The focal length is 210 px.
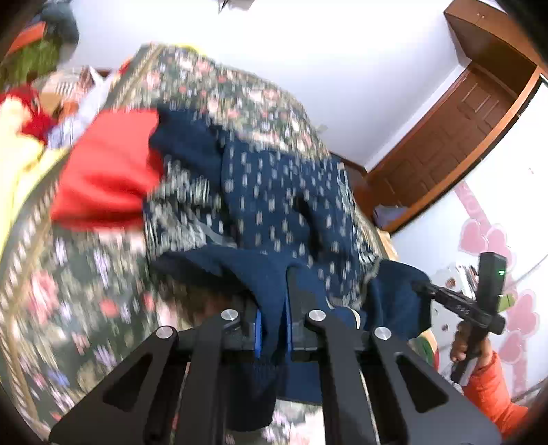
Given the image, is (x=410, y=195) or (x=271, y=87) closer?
(x=271, y=87)

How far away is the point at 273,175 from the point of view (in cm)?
33.7

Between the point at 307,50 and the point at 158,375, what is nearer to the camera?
the point at 158,375

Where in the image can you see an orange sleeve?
[495, 392]

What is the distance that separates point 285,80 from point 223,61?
1.513ft

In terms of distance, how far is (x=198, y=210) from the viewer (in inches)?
10.67

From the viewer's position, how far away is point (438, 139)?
146.6 cm

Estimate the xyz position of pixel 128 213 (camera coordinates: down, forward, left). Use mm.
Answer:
(-11, 233, 193)

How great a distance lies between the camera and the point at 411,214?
3.780 feet

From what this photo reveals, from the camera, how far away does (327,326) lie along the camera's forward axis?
7.0cm

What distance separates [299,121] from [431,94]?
6.684ft

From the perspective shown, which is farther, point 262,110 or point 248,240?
point 262,110

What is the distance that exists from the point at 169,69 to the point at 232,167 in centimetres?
39.8

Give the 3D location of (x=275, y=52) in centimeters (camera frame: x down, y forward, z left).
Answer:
(-111.9, 106.3, -1.1)

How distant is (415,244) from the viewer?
44.64 inches

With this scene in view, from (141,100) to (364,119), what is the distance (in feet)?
6.193

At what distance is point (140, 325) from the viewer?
19.0 centimetres

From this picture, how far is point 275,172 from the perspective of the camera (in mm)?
345
